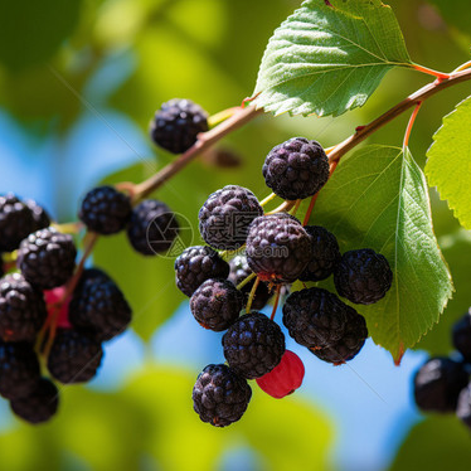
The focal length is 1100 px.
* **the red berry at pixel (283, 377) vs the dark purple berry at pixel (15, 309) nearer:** the red berry
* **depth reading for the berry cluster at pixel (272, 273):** 23cm
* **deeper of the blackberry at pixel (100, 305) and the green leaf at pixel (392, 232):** the blackberry
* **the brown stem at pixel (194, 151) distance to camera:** 29cm
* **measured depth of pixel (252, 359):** 23cm
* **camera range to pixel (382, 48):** 24cm
